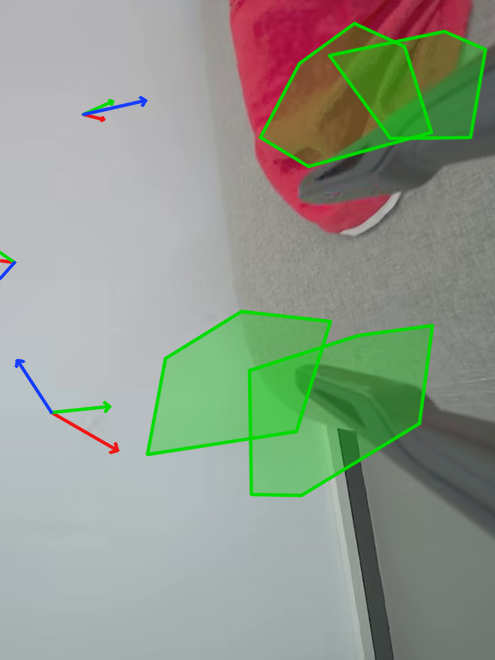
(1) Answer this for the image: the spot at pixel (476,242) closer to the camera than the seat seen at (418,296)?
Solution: yes
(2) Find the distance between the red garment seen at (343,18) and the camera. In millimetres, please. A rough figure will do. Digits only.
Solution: 173
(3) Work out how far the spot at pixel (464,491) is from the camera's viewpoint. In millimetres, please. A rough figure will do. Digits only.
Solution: 65
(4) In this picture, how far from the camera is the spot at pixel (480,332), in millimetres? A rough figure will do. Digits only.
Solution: 200
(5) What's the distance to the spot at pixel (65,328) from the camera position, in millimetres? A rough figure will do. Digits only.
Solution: 543
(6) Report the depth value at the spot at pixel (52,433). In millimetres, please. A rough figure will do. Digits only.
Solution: 520
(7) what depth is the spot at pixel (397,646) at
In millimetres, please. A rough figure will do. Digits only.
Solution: 692
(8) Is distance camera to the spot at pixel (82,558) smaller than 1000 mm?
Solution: yes
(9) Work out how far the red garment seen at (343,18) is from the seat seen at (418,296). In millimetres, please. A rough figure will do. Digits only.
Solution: 145
